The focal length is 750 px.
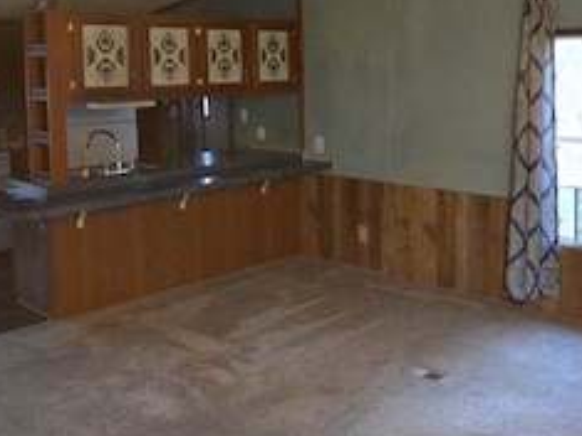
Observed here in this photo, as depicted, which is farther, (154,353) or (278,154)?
(278,154)

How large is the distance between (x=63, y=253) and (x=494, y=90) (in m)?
2.94

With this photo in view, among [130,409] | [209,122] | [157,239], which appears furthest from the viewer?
[209,122]

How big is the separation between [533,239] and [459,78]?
1168 millimetres

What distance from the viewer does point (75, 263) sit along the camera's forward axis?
4.93 m

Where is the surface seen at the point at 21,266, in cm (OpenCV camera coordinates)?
(-179, 30, 520)

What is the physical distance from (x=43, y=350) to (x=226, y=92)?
225 cm

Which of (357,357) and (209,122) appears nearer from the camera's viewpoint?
(357,357)

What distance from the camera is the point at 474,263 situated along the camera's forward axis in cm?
512

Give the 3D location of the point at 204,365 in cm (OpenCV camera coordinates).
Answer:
(-45, 76, 413)

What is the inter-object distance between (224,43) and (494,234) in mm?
2365

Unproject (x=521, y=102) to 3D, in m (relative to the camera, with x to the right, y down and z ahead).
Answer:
(1.43, -0.72, 4.55)

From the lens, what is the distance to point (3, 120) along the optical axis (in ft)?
22.7

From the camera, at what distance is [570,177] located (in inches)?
179

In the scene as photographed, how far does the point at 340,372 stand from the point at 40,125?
2.45m

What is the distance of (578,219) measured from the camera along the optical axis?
180 inches

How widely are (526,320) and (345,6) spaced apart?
2603 millimetres

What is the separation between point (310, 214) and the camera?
20.1ft

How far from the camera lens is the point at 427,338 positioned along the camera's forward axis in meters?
4.43

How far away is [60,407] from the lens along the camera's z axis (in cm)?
369

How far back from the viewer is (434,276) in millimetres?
5357

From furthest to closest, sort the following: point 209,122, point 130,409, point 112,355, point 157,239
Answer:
point 209,122, point 157,239, point 112,355, point 130,409

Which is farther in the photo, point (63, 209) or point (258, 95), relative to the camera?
point (258, 95)
